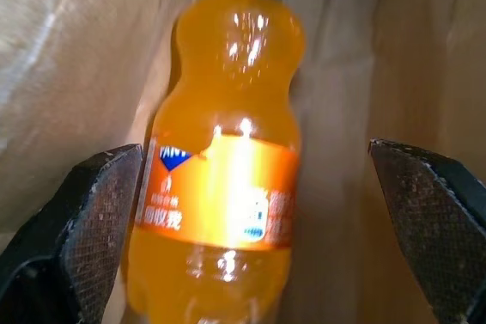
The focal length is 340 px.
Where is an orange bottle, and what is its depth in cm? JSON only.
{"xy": [210, 242], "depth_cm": 11.6}
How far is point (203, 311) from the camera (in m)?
0.112
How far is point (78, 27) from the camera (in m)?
0.071
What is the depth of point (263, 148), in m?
0.125
